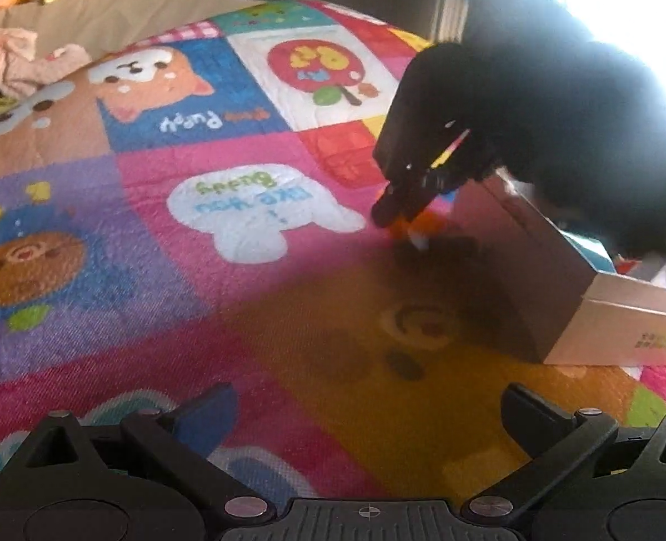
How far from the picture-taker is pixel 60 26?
852 millimetres

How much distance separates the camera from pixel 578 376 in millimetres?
216

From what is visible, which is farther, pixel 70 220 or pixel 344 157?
pixel 344 157

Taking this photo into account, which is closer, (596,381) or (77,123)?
(596,381)

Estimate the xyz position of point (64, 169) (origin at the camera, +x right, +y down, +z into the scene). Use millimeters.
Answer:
(-210, -79, 267)

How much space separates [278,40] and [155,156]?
0.940ft

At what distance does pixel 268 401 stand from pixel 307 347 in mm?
40

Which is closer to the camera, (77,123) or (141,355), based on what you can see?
(141,355)

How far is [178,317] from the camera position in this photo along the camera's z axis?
198mm

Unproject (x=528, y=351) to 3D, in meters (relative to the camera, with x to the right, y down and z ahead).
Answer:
(0.118, 0.049, 0.228)

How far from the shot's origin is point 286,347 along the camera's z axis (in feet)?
0.65

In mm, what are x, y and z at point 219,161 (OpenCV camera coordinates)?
(-102, -98, 354)

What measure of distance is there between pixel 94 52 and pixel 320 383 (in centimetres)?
118.2

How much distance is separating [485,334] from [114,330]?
0.675 feet

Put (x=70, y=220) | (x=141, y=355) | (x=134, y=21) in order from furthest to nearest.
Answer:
(x=134, y=21), (x=70, y=220), (x=141, y=355)

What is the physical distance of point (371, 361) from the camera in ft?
0.66

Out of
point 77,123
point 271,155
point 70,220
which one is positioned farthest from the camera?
point 271,155

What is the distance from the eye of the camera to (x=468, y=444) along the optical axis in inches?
6.50

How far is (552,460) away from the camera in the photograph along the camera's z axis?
0.07 metres

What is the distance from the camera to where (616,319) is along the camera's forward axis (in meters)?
0.20

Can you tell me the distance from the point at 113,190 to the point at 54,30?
3.518ft

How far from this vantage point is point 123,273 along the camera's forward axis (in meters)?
0.22

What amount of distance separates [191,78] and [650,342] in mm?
484
